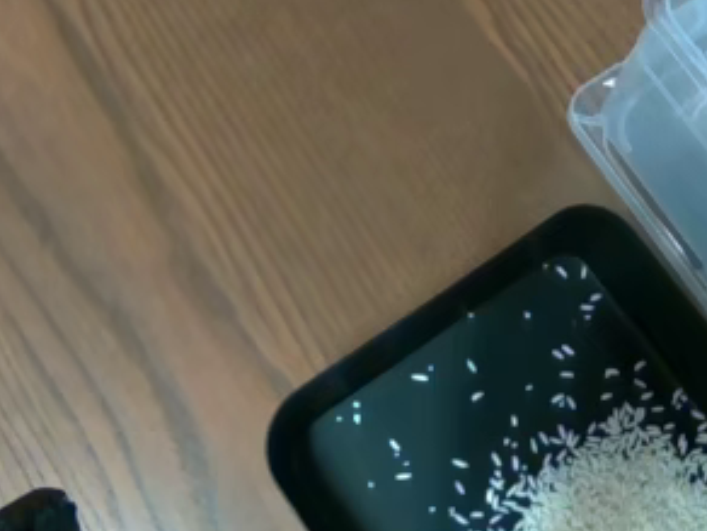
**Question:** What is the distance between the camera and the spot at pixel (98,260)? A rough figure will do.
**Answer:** Approx. 37 cm

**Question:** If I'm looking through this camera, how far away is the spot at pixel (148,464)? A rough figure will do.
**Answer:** Approx. 34 cm

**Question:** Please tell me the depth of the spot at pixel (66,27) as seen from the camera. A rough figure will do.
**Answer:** Approx. 40 cm

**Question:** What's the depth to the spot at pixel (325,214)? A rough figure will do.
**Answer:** Approx. 38 cm

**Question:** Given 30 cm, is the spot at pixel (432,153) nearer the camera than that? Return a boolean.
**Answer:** False

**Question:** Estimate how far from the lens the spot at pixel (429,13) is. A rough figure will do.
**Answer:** Approx. 42 cm

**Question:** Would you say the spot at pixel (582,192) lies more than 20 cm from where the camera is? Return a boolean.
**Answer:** True

